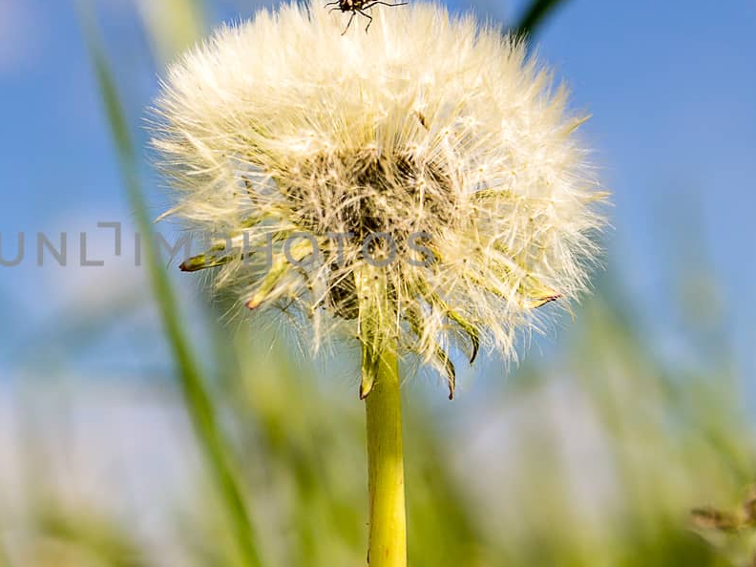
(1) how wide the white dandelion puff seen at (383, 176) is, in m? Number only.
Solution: 0.043
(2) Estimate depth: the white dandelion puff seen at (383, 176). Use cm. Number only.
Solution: 15.8
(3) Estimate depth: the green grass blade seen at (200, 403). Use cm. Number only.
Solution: 19.1
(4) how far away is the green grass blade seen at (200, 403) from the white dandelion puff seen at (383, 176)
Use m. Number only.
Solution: 0.044
